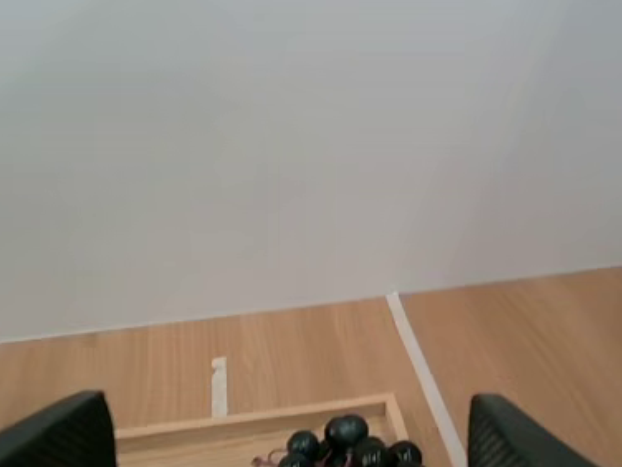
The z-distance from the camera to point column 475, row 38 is 19.6 in.
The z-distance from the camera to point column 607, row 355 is 20.6 in.
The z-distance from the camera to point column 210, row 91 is 19.5 in.
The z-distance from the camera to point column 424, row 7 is 19.0 in.
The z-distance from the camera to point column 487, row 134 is 21.4 in.
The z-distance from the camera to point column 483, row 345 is 21.4 in.
